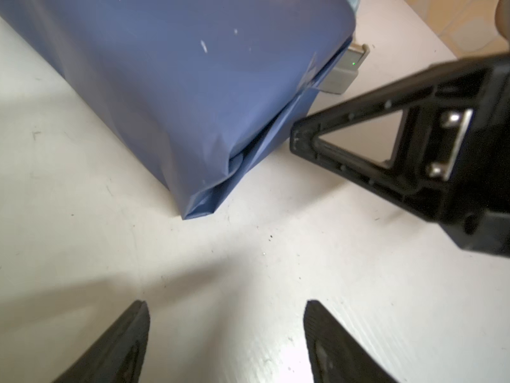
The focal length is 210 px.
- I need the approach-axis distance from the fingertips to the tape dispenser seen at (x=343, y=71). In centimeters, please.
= 18.2
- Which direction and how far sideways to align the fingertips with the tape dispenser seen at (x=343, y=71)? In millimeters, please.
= 121 right
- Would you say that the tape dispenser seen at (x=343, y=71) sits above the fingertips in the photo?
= yes
